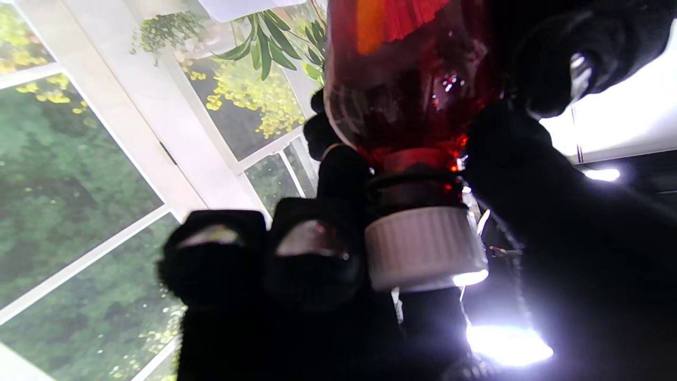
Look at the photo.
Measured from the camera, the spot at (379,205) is 8.2 cm away.
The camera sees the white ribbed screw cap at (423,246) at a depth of 7.3 cm.
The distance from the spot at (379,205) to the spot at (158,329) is 47.2 cm.
